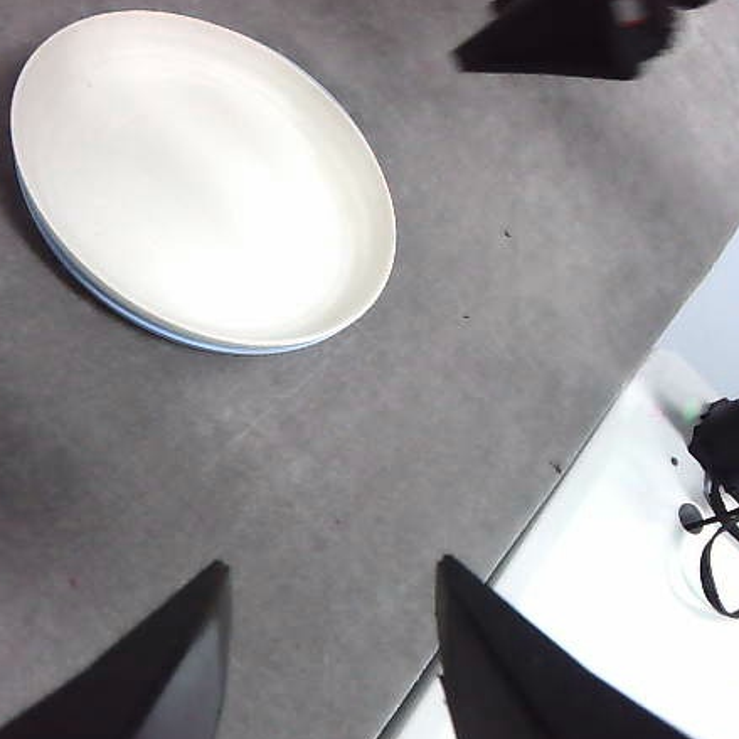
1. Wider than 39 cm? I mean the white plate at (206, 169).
No
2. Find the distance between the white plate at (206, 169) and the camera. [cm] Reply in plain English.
Measured from the camera, the white plate at (206, 169) is 41.9 cm away.
